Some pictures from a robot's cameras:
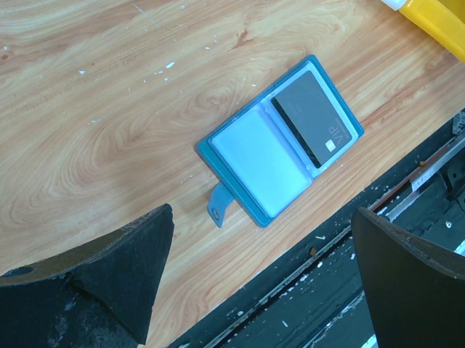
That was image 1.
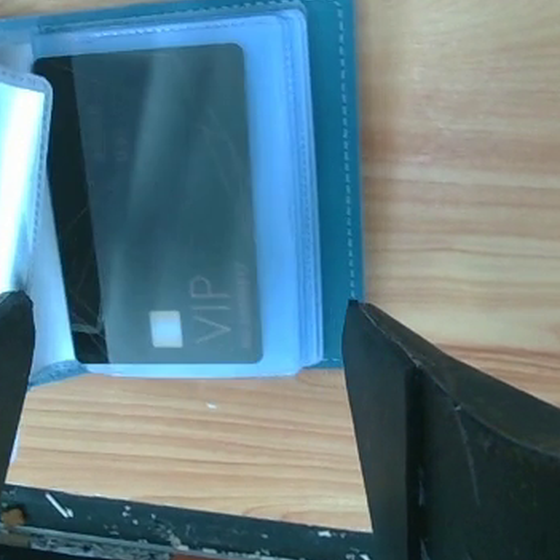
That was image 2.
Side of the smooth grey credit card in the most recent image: left.
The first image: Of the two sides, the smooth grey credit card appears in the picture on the right.
